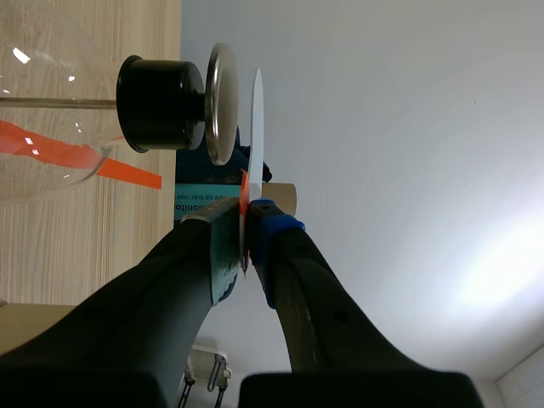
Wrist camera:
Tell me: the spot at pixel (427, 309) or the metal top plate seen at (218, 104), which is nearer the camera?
The metal top plate seen at (218, 104)
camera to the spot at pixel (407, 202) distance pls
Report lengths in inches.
46.4 in
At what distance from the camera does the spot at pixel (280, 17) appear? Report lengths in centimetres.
80.5 cm
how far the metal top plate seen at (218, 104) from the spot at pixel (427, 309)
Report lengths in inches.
71.7 in
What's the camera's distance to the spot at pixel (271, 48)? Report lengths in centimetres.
85.2 cm
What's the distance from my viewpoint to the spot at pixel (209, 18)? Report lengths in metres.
0.807 m
